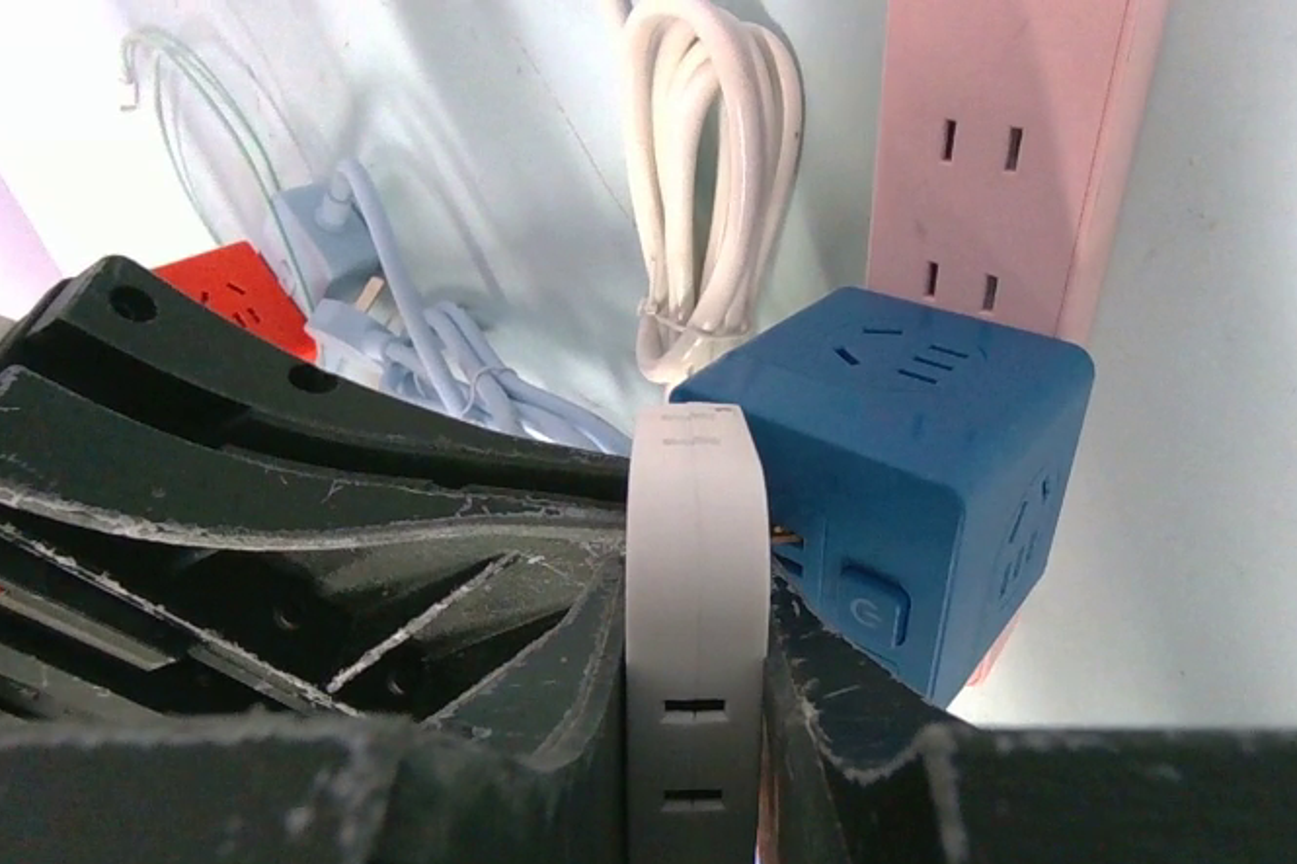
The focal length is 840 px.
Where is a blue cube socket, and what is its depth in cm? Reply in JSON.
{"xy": [909, 404], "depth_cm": 14.4}
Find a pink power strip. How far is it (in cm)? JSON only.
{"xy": [1019, 77], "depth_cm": 14.0}
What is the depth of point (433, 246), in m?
0.31
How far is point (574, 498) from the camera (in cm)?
16.5
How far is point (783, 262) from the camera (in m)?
0.22
